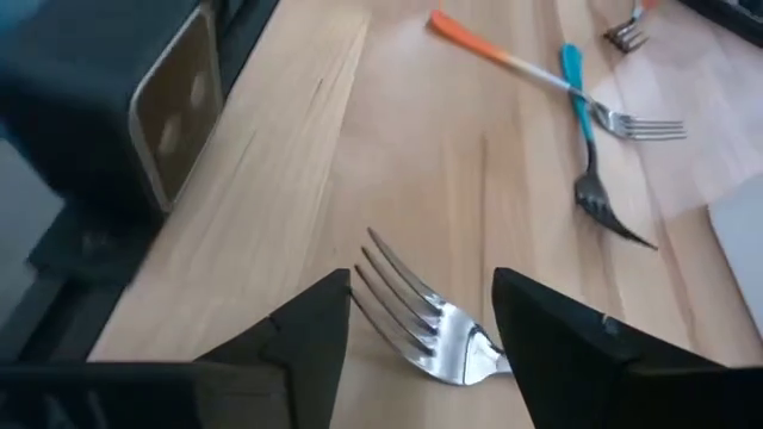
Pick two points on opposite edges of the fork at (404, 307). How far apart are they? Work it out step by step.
Real span ≈ 5.6 cm
Opposite edges: (356, 265), (483, 378)
Apparent span = √((483 − 356)² + (378 − 265)²) = 170 px
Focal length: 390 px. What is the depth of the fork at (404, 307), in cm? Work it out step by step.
Depth = focal length × real span / apparent span = 390 × 5.6 / 170 = 12.8 cm
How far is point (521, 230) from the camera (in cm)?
17.0
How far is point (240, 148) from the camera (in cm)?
13.7
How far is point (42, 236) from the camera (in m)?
0.101
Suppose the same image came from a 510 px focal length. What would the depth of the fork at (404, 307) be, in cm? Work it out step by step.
Depth = focal length × real span / apparent span = 510 × 5.6 / 170 = 16.8 cm
